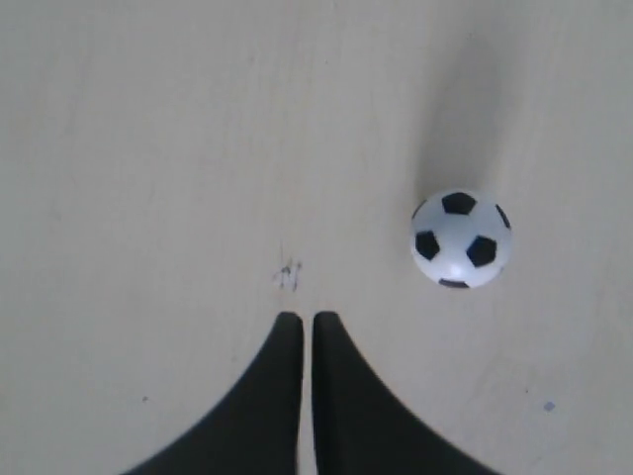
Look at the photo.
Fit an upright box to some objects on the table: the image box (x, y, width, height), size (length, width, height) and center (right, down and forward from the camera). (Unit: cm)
black and white ball: [410, 189, 101, 99], [3.2, 3.0, 3.4], [4.8, -0.1, 17.8] cm

